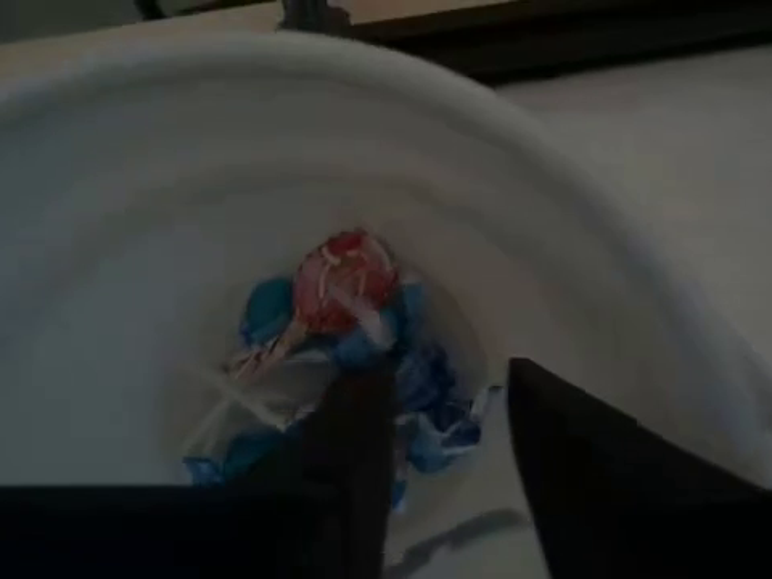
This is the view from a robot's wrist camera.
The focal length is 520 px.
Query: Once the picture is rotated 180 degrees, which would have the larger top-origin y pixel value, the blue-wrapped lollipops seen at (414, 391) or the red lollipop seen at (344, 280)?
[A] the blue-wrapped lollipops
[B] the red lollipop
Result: [B] the red lollipop
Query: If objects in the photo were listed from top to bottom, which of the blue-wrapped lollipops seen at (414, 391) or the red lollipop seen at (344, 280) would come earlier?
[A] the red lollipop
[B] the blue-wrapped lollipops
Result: [A] the red lollipop
